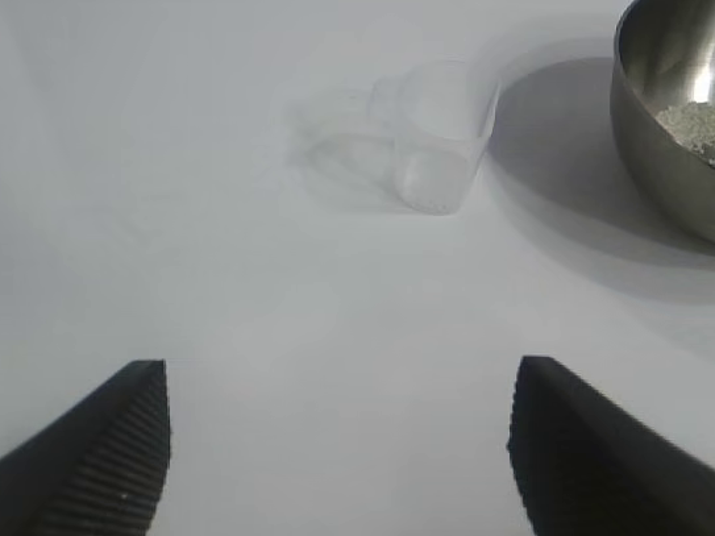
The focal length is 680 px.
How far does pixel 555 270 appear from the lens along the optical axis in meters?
0.422

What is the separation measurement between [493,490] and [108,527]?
289 mm

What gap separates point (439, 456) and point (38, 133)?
346 millimetres

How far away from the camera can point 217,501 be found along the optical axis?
0.349 m

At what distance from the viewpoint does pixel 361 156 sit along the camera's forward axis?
18.42 inches

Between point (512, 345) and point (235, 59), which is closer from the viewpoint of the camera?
point (512, 345)

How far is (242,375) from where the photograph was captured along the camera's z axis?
0.383 m

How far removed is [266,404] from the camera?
375 millimetres

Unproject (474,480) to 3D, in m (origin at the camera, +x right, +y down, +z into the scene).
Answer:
(0.060, 0.109, 0.357)

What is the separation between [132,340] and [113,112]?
18.4cm

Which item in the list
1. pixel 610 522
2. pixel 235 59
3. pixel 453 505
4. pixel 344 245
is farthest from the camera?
pixel 235 59

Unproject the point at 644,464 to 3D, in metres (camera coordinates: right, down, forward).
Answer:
(0.035, 0.024, 0.086)

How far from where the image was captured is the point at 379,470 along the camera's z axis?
14.12 inches

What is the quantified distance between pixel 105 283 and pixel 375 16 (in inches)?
11.88

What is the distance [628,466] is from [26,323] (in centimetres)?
38.5

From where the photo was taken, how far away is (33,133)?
47.2 cm

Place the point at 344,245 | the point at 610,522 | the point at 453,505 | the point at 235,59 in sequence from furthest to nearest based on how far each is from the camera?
1. the point at 235,59
2. the point at 344,245
3. the point at 453,505
4. the point at 610,522

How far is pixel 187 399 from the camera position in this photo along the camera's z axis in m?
0.375

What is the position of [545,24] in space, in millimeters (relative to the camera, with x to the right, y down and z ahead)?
(150, -195, 543)

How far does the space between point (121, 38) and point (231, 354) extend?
0.288 m

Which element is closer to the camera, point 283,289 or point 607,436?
point 607,436

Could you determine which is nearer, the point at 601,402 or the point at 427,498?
the point at 601,402

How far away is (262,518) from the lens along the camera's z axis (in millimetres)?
345
